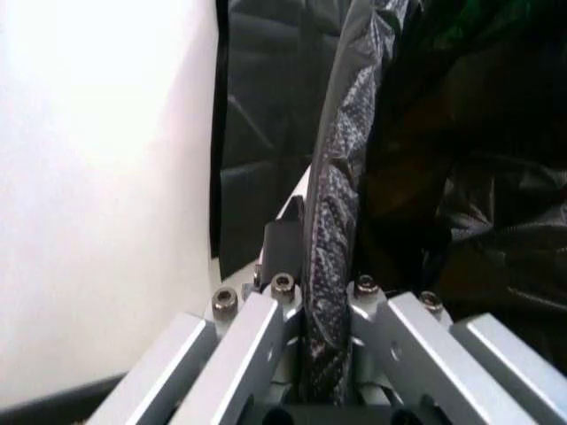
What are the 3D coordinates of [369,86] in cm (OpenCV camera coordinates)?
(2.8, -3.0, 9.0)

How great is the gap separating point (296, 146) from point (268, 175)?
0.046 metres

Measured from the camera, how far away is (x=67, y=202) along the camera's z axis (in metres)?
0.309

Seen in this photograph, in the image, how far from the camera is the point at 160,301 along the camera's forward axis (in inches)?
16.11

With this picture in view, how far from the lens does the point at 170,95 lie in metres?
0.317

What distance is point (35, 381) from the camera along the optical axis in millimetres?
367

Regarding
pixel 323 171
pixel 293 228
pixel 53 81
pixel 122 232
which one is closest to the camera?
pixel 323 171

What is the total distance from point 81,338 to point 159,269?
0.392ft

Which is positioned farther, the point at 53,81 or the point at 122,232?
the point at 122,232

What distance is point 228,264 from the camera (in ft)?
1.235

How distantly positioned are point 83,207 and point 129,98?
107 millimetres

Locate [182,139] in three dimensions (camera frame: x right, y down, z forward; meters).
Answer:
(-0.117, -0.067, 0.341)

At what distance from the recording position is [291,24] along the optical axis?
312mm

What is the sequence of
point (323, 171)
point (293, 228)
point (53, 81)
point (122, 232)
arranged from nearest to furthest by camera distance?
point (323, 171) < point (293, 228) < point (53, 81) < point (122, 232)

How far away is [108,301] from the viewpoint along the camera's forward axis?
373 millimetres

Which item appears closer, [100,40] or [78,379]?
[100,40]

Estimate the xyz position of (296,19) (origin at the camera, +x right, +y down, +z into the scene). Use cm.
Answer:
(1.7, -16.1, 31.3)

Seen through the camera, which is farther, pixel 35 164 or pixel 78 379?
pixel 78 379

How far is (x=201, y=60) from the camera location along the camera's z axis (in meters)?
0.319

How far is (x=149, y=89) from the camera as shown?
30.6cm

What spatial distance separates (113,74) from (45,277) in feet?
0.637

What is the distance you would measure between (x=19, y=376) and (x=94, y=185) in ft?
0.713

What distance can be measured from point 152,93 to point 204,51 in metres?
0.066
